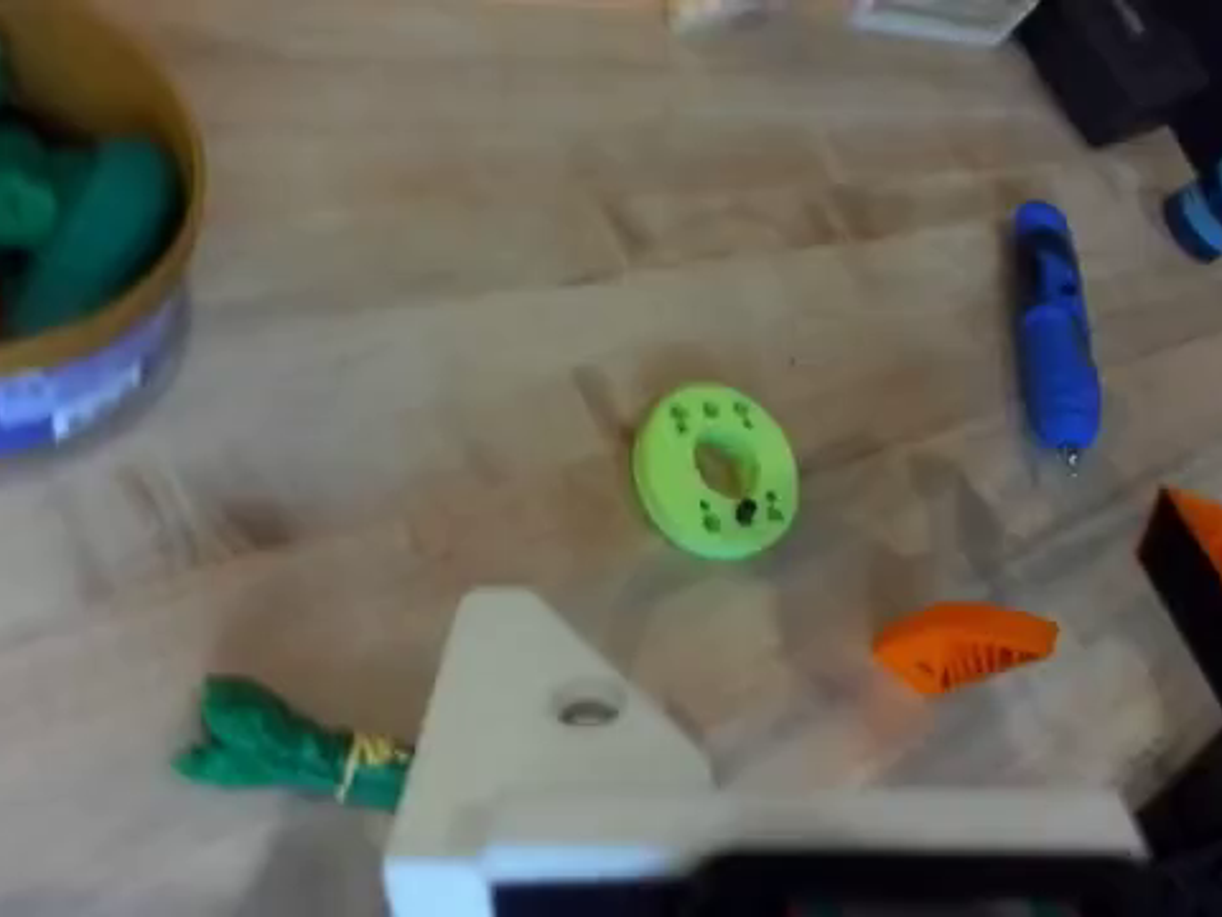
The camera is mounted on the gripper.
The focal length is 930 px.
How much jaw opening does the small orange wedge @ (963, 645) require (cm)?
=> Probably around 4.3 cm.
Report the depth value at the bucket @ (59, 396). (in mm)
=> 283 mm.
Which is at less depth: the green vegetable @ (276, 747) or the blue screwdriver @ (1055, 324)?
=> The green vegetable, it seems.
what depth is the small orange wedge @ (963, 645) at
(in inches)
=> Roughly 17.5 in.
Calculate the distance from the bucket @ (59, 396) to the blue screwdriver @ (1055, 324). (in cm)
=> About 55.6 cm apart.
